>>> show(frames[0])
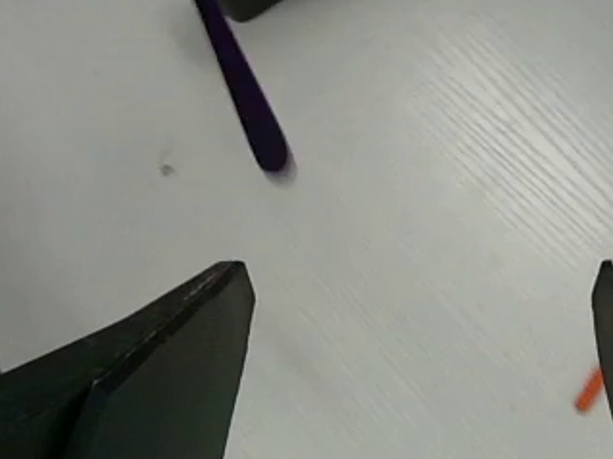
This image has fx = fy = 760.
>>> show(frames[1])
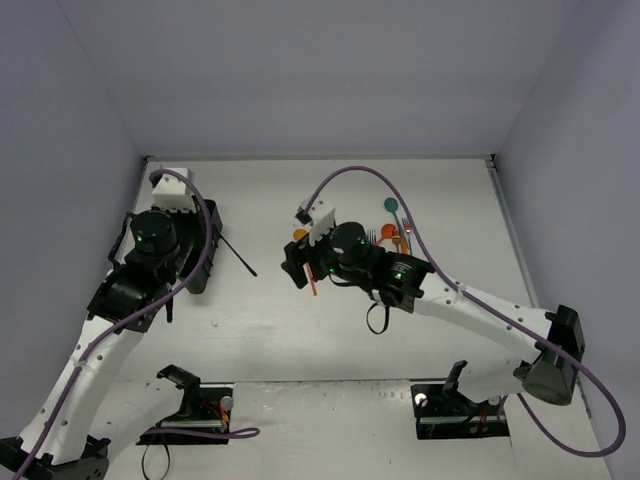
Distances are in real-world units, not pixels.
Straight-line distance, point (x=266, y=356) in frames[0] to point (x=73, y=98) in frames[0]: 20.2 centimetres.
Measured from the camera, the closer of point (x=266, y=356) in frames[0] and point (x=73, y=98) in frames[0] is point (x=266, y=356) in frames[0].
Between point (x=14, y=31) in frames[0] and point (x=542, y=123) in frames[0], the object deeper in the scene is point (x=14, y=31) in frames[0].
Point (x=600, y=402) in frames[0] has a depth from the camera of 35.7 centimetres.
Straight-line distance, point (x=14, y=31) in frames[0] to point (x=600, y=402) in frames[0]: 41.7 centimetres.
